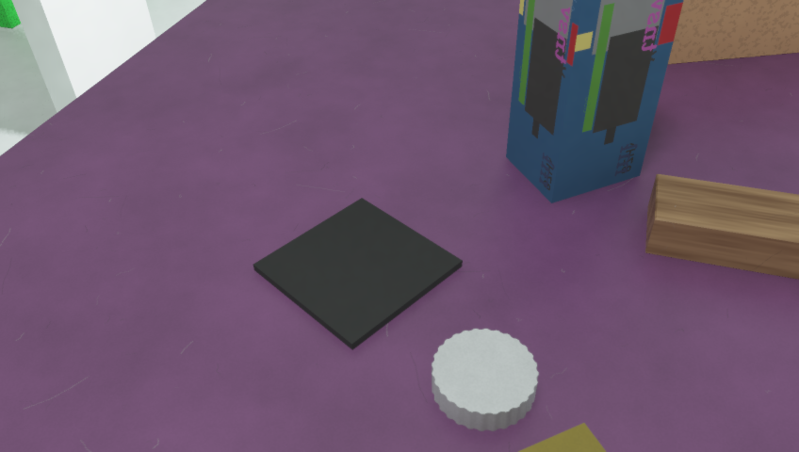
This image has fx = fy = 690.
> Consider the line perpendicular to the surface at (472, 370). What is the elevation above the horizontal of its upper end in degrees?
90 deg.
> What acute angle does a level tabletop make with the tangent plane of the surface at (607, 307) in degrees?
0 deg.
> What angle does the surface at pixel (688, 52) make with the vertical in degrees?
0 deg.
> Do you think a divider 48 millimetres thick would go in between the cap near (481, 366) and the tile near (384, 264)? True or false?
False.
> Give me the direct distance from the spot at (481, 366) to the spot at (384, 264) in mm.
79 millimetres.
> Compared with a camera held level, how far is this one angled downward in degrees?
40 deg.
